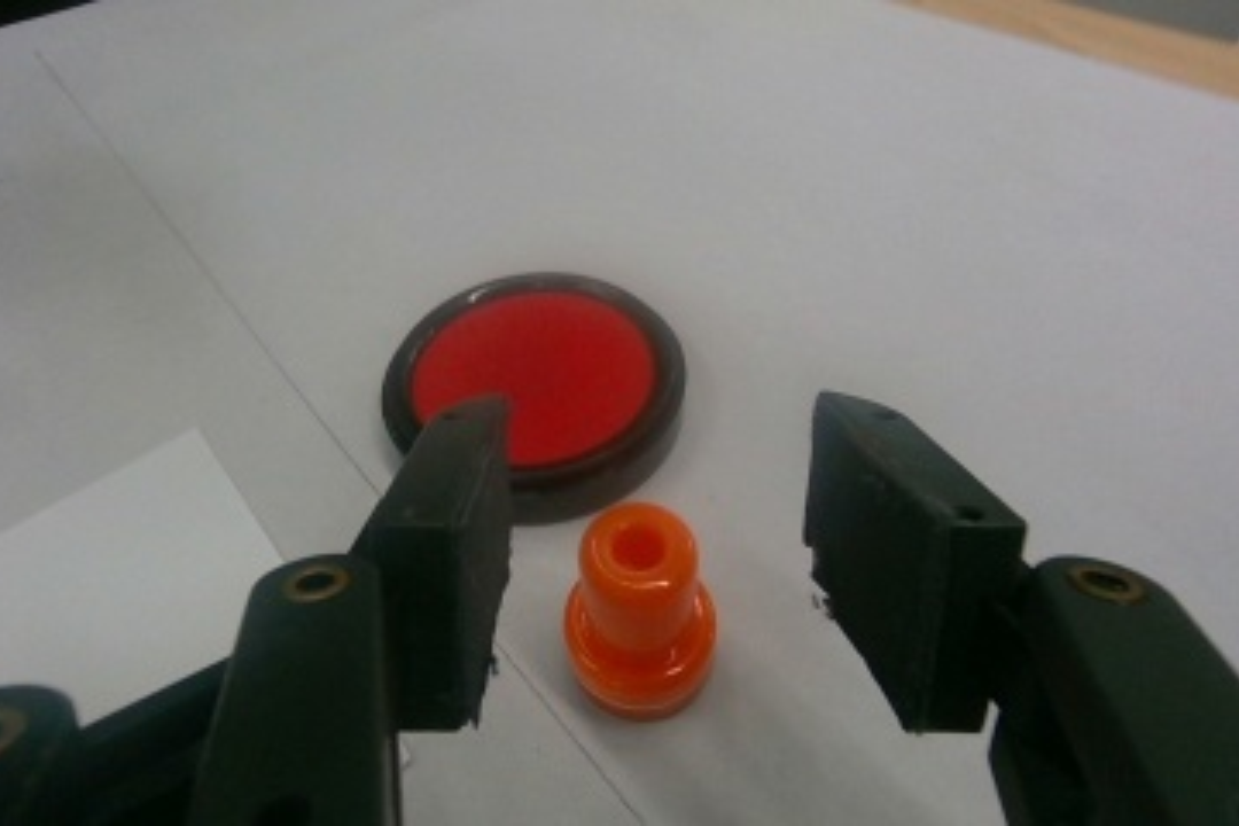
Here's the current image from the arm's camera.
The small orange bottle width? Reply in plain English.
26mm

what depth is the small orange bottle at
Reply in plain English.
Estimated at 113mm.

